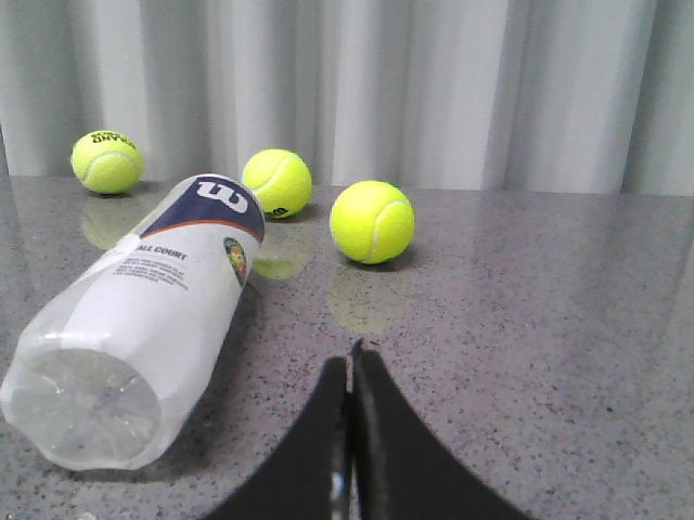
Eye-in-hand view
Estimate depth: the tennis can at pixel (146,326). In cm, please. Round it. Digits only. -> 21
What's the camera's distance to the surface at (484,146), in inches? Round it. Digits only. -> 25
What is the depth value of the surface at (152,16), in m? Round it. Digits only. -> 0.58
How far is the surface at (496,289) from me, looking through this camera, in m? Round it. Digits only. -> 0.40
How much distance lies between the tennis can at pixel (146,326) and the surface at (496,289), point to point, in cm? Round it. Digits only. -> 27
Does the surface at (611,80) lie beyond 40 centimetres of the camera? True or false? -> True.
